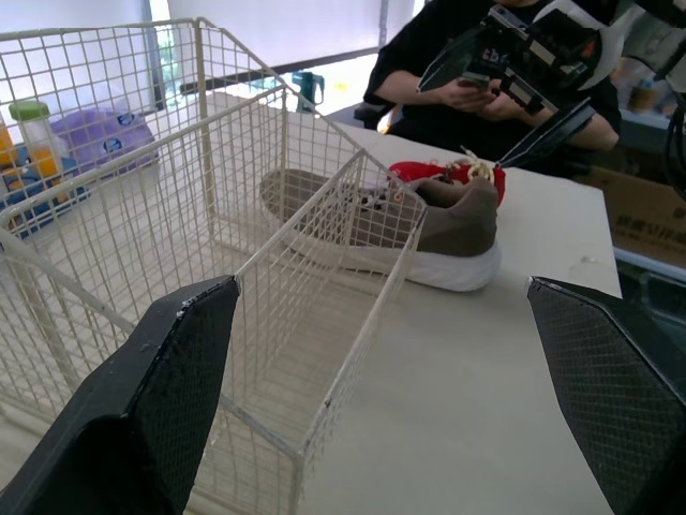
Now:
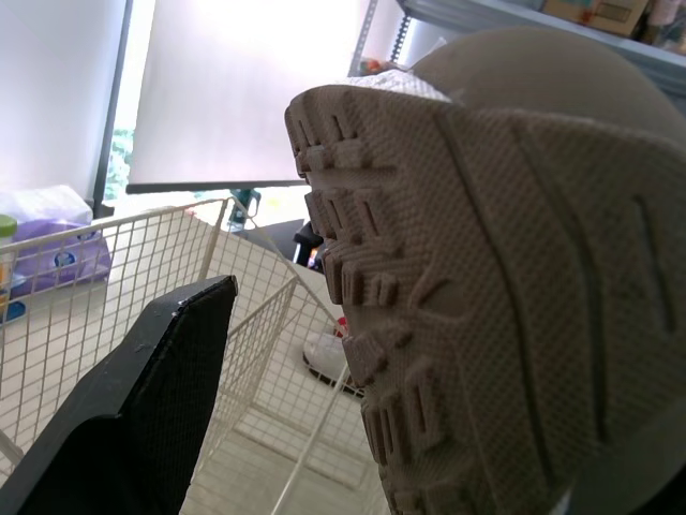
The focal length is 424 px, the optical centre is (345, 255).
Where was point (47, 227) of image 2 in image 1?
[88, 117]
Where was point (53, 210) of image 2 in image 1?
[91, 102]
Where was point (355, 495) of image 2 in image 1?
[401, 317]
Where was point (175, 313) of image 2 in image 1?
on the gripper
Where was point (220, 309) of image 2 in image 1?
on the gripper
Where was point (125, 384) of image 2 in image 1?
on the gripper
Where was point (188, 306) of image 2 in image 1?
on the gripper
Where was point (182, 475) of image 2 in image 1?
on the gripper
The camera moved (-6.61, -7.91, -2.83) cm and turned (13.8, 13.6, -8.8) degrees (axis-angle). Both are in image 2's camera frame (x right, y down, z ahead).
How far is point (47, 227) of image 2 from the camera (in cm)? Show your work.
Match in image 1: (88, 117)
Lens distortion: small
With the camera's turn undone = (88, 117) rotated by (-13.8, -13.6, 8.8) degrees = (-30, 159)
Disparity in x = -30 - 47 = -77 px
Pixels from centre = -30 - 345 = -375 px
Depth = (focal length · move right - pixels from centre · move ahead) / disparity = (424 · (-6.61) - (-375) · (-2.83)) / (-77) = (-2802.64 - 1061.25) / (-77) = -3863.89 / (-77) = 50.2 cm
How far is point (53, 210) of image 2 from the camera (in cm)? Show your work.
Match in image 1: (91, 102)
Lens distortion: small
With the camera's turn undone = (91, 102) rotated by (-13.8, -13.6, 8.8) degrees = (-20, 145)
Disparity in x = -20 - 53 = -73 px
Pixels from centre = -20 - 345 = -365 px
Depth = (focal length · move right - pixels from centre · move ahead) / disparity = (424 · (-6.61) - (-365) · (-2.83)) / (-73) = (-2802.64 - 1032.95) / (-73) = -3835.59 / (-73) = 52.5 cm
